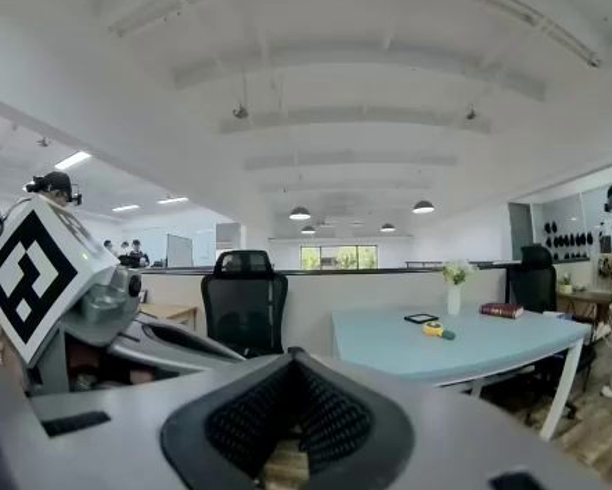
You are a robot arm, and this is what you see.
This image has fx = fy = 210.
### From where this photo was taken, how far away is the surface at (208, 226)?
5.44 meters.

### From where this photo was taken, how far away is the surface at (457, 121)?
3.19 meters.

### From where this photo was taken, how far away is the surface at (373, 302)?
1.31 meters.

### From where this photo was taken, how far away is the surface at (159, 107)?
2.15 meters.

### From where this photo was taken, how far away is the surface at (291, 262)?
6.58 meters.

### From where this photo was taken, how far away is the surface at (324, 190)?
5.62 meters.

### What's the distance between the surface at (208, 226) and the surface at (159, 107)?
3.64 meters.

